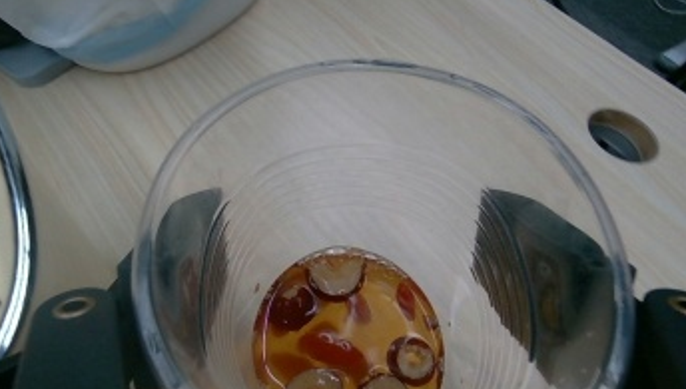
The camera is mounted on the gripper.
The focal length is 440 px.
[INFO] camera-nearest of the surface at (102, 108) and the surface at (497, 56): the surface at (102, 108)
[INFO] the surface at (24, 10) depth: 221 millimeters
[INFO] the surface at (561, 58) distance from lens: 357 millimeters
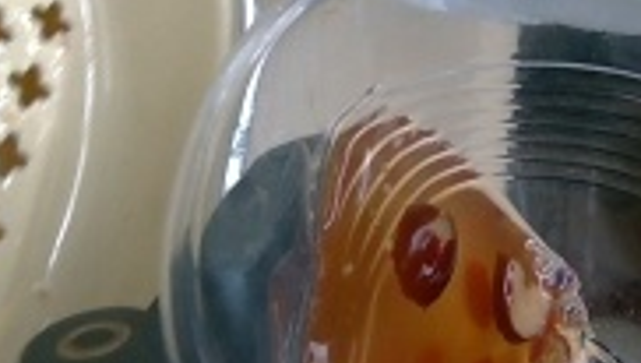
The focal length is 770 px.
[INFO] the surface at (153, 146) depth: 146 millimeters
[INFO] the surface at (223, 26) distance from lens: 146 millimeters
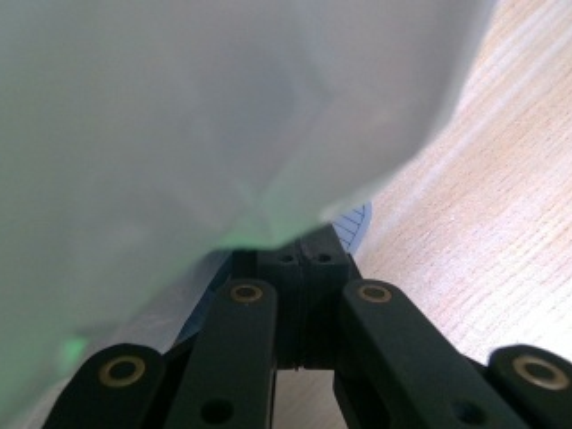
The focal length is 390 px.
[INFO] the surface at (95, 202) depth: 123 millimeters
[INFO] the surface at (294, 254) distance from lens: 83 millimeters
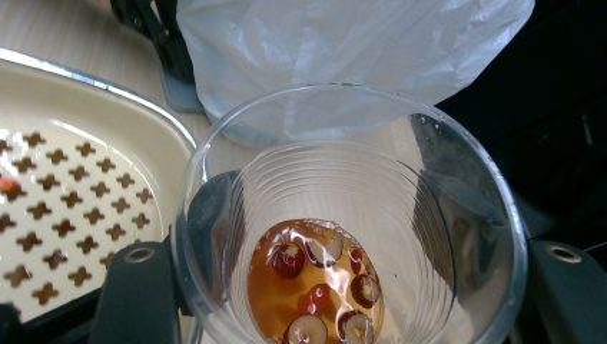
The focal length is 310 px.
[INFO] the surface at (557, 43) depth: 1157 millimeters
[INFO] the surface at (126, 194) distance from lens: 145 millimeters
